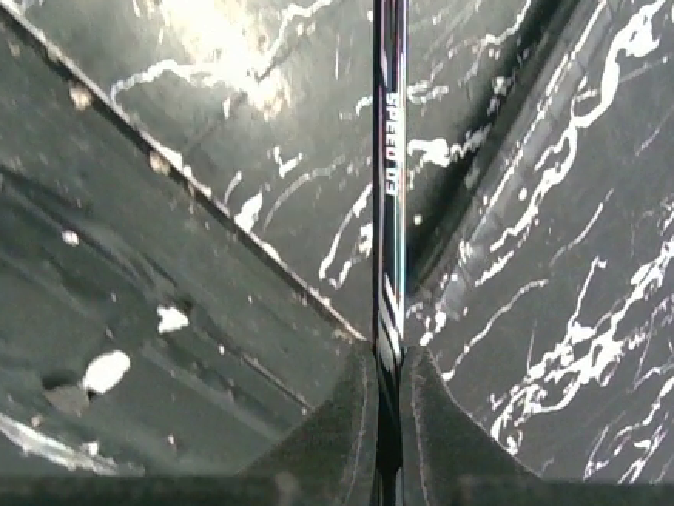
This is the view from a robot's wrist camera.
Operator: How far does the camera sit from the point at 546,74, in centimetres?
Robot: 29.2 cm
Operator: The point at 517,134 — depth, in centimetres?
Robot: 29.8 cm
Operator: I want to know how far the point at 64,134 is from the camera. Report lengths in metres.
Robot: 0.214 m
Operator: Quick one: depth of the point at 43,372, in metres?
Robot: 0.234 m
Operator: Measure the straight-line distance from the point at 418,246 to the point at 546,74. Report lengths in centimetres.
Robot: 9.6 cm
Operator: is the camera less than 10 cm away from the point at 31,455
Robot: no
